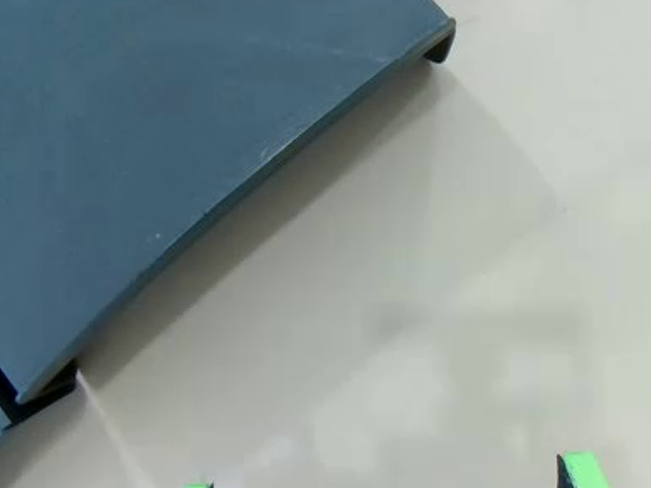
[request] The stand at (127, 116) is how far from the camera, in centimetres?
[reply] 21cm
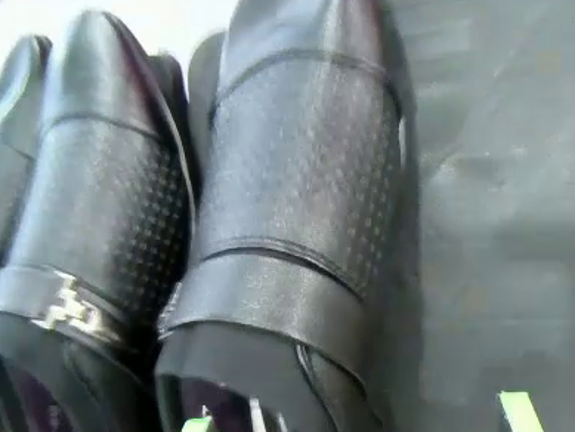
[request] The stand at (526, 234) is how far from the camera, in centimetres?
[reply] 19cm
